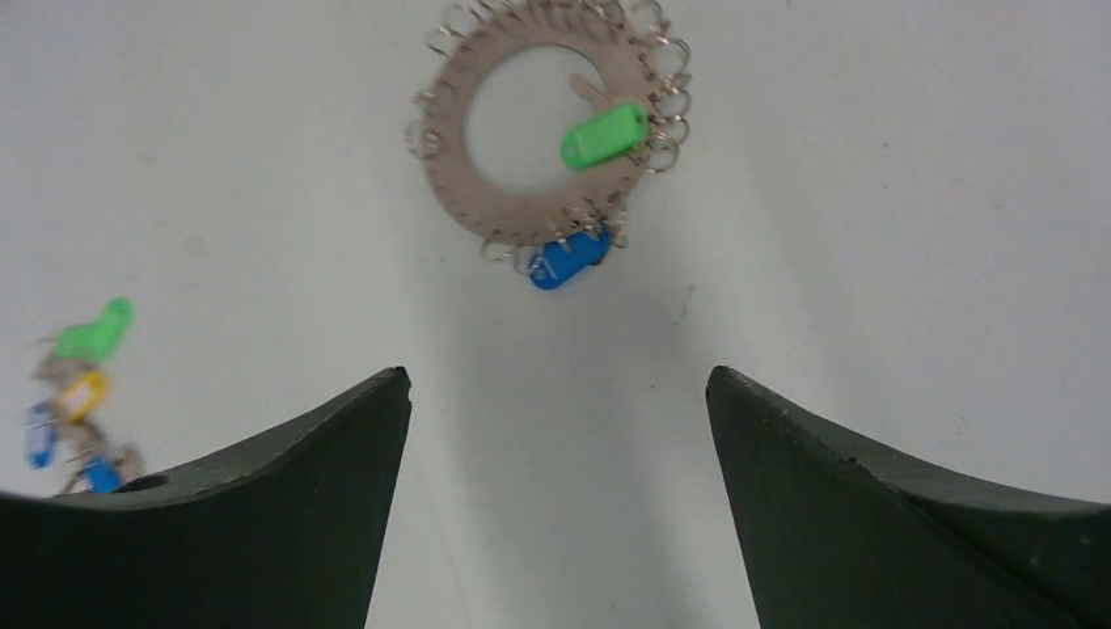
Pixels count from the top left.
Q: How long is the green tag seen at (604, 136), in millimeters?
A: about 49 millimeters
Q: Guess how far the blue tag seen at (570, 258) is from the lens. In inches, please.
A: about 11.6 inches
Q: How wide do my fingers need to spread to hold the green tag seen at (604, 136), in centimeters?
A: about 2.5 centimeters
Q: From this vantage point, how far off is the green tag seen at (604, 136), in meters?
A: about 0.285 meters
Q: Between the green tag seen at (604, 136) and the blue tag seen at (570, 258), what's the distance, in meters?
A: about 0.064 meters
